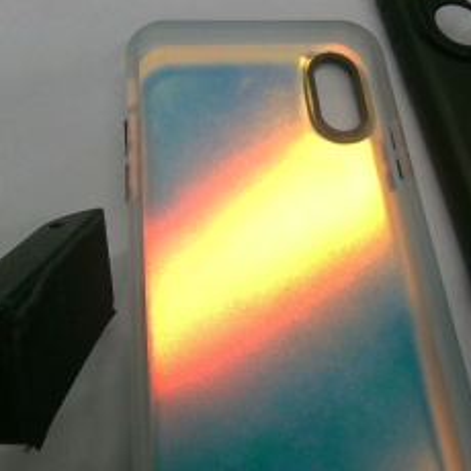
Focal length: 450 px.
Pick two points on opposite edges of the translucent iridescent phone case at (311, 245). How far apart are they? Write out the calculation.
Real size ≈ 7.8 cm
Edge pixels: (134, 249), (429, 243)
Size in pixels = √((429 - 134)² + (249 - 243)²) = 295 px
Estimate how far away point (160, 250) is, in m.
0.111
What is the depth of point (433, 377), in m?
0.108
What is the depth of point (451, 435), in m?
0.104
